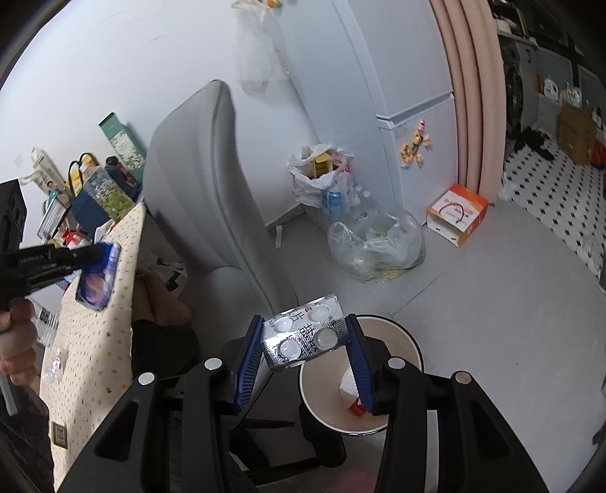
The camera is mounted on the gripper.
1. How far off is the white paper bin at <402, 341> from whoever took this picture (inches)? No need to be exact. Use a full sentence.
Looking through the camera, the white paper bin at <402, 341> is about 16 in away.
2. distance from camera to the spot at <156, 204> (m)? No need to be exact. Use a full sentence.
Looking through the camera, the spot at <156, 204> is about 0.55 m away.
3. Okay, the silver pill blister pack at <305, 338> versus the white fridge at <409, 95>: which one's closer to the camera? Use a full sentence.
In the comparison between the silver pill blister pack at <305, 338> and the white fridge at <409, 95>, the closer to the camera is the silver pill blister pack.
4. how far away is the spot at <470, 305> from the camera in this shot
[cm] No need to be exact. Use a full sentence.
From the viewpoint of this photo, the spot at <470, 305> is 71 cm away.
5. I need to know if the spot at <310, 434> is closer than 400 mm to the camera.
No
